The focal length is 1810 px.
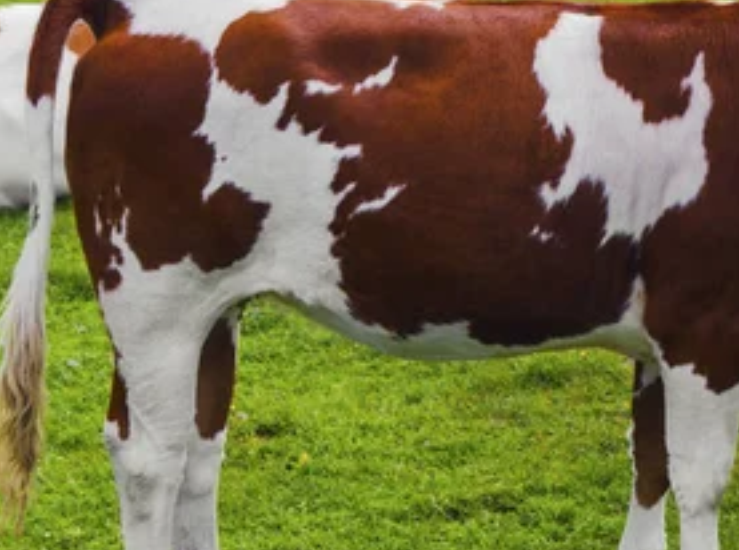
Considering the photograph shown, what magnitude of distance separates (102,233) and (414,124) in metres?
1.28

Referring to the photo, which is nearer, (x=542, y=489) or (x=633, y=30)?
(x=633, y=30)

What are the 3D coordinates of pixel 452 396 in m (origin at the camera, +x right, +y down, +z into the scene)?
(0.45, 0.66, 9.94)

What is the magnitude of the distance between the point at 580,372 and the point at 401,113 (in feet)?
12.1

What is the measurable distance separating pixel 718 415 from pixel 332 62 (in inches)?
79.1

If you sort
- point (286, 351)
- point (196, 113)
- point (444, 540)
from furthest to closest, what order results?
point (286, 351), point (444, 540), point (196, 113)

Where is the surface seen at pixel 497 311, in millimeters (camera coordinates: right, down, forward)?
(491, 138, 6955)

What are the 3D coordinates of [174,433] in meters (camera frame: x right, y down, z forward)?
(-0.74, 0.61, 7.02)

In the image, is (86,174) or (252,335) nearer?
(86,174)

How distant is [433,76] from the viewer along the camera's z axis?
6.91 metres

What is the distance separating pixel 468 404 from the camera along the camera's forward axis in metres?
9.84

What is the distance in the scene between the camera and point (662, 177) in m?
6.83

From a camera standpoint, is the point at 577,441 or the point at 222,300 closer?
the point at 222,300

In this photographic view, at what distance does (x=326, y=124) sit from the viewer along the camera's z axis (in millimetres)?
6825

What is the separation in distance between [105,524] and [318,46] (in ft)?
9.08

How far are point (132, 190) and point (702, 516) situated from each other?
8.34 feet

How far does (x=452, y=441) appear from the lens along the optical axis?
9334mm

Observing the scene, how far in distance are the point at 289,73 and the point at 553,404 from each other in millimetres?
3537

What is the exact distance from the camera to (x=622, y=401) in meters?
9.82

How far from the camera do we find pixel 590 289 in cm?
690

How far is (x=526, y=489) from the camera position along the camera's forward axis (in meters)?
8.84

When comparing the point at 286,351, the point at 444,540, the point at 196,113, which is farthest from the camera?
the point at 286,351

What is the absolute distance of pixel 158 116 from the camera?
6870 mm
